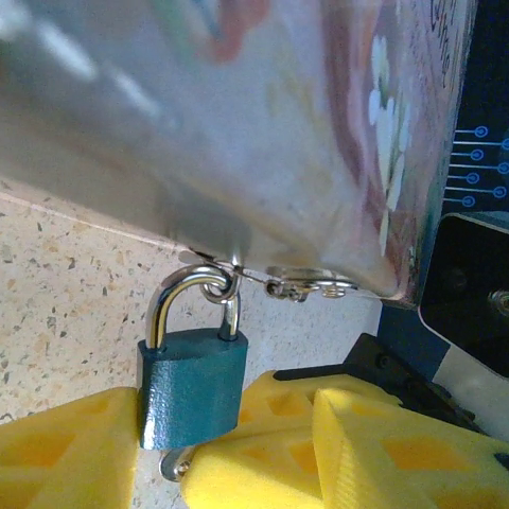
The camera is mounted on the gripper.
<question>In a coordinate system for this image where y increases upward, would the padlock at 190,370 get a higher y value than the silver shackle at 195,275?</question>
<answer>no</answer>
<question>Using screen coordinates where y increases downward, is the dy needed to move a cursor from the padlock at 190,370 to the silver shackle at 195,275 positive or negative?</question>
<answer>negative</answer>
